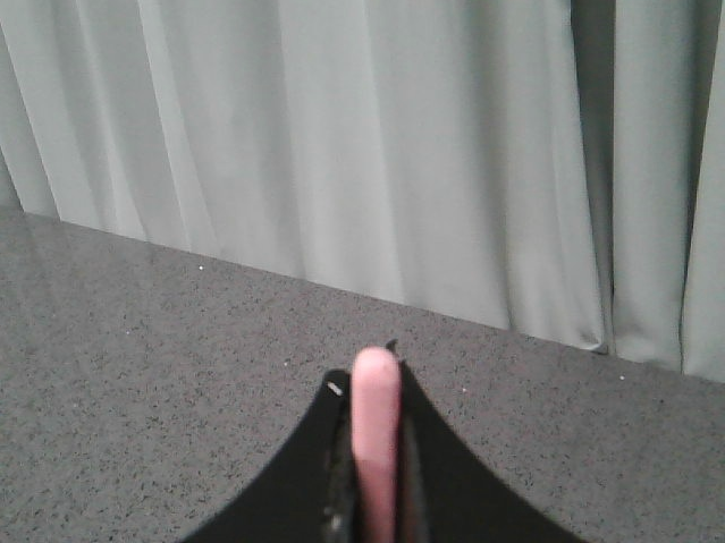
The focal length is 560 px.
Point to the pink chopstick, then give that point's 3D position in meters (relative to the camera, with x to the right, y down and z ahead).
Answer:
[376,430], at (0.002, 0.025, 0.088)

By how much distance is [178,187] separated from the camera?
2.303 feet

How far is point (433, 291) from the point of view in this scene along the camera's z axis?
0.584 metres

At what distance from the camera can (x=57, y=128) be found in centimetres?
79.5

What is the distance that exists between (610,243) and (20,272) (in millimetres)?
702

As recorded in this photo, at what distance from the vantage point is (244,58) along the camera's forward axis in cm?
56.8

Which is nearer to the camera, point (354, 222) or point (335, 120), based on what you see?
point (335, 120)

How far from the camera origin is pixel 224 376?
516mm

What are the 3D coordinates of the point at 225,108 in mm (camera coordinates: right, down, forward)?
(-148, -176, 600)

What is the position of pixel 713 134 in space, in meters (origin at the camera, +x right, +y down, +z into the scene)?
(0.245, -0.096, 0.394)

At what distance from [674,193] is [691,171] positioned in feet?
0.063

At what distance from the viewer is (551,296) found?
531 mm

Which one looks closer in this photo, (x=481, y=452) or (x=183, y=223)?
(x=481, y=452)

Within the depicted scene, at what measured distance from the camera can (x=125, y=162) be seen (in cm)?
73.6

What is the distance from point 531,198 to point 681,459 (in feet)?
0.766

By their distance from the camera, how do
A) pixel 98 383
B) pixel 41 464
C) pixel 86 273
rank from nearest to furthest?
pixel 41 464
pixel 98 383
pixel 86 273

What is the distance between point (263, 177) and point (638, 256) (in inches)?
15.23

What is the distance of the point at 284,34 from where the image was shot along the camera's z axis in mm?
547
